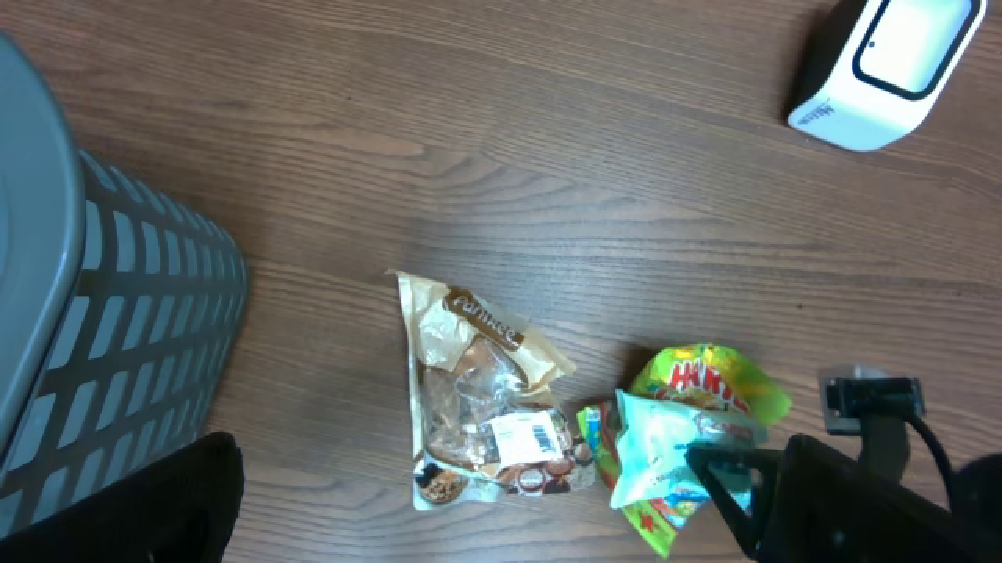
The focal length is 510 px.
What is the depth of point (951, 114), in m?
0.474
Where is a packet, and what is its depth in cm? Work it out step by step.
Position in the image: (498, 446)
Edge pixels: (489, 304), (504, 493)
Size in the image = √((504 - 489)² + (493 - 304)²) = 190 px
True size ≈ 15.2 cm
Distance from the camera = focal length · true size / size in the image = 510 · 15.2 / 190 = 40.8 cm
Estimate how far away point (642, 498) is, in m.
0.389
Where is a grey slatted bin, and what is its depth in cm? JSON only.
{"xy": [122, 271], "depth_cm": 20.9}
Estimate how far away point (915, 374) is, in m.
0.466
